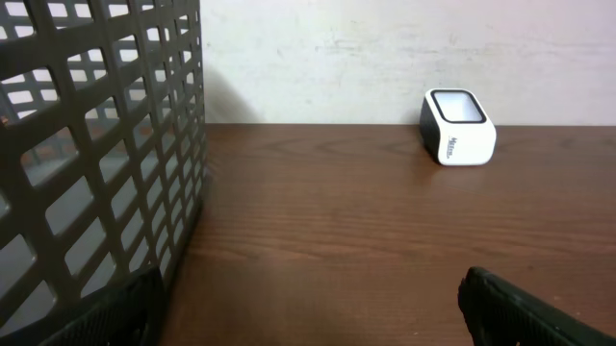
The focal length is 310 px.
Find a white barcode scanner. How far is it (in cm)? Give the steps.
Location: (458, 127)
Edge pixels: (419, 127), (495, 127)
Size in pixels = 495 - 419 = 76 px
Physical size: about 11.9 cm
Depth = focal length * physical size / size in pixels = 310 * 11.9 / 76 = 48.5 cm
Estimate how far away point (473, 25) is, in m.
0.518
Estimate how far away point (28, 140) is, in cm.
10.3
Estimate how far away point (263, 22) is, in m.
0.499
